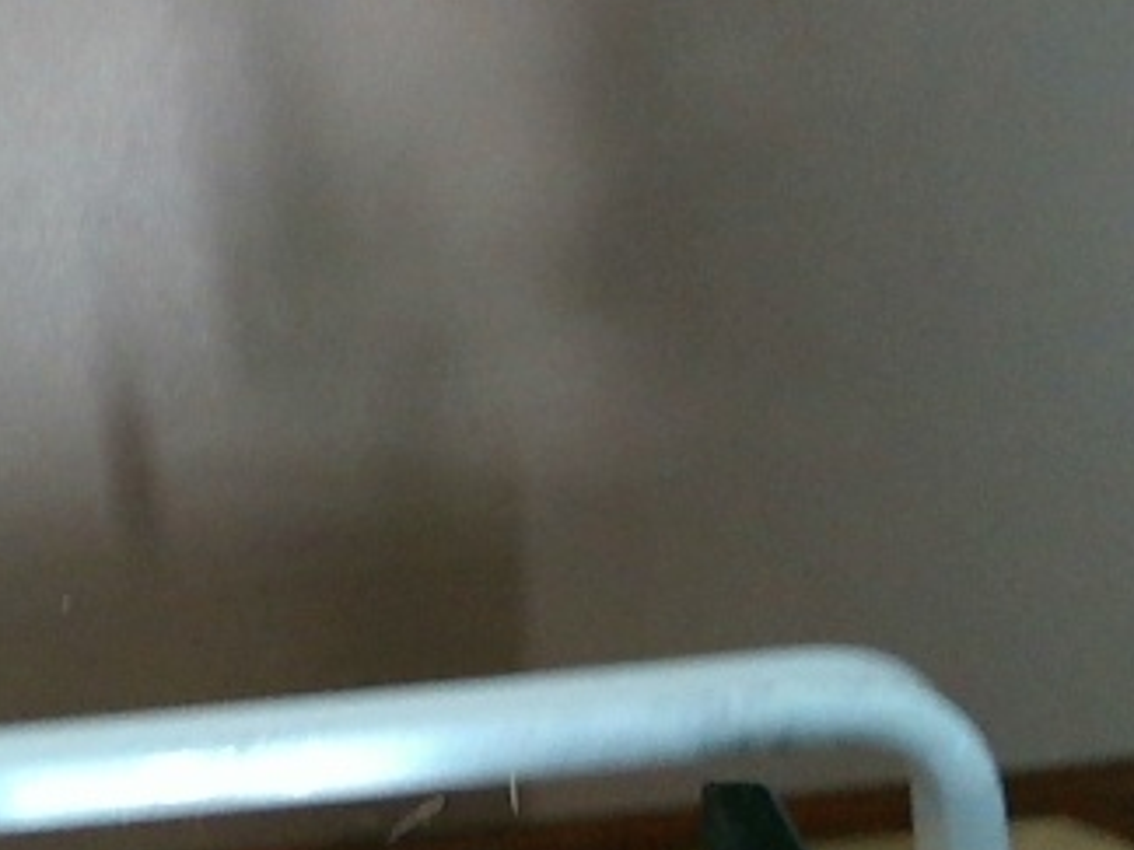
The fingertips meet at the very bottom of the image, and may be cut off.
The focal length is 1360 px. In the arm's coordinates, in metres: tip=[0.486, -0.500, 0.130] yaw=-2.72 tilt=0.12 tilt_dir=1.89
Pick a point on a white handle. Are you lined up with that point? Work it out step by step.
White handle: at (414, 750)
Going straight down, the gripper lands at: (307, 788)
Gap right in the image ~ 0.013 m
Gap up in the image ~ 0.004 m
Image right, in the arm's axes = (cos(yaw), sin(yaw)) = (cos(-2.72), sin(-2.72)) = (-0.912, -0.409)
Image up, in the arm's axes = (-sin(yaw), cos(yaw)) = (0.409, -0.912)
Move = gap right * image right + gap up * image up = 0.013 * (-0.912, -0.409) + 0.004 * (0.409, -0.912) = (-0.010, -0.009) m
Goal = tip + move = (0.486, -0.500) + (-0.010, -0.009) = (0.476, -0.509) m
Distance to move = sqrt((-0.010)**2 + (-0.009)**2) = 0.013 m
Lined up (within 0.02 m)? 0.013 < 0.02, so yes
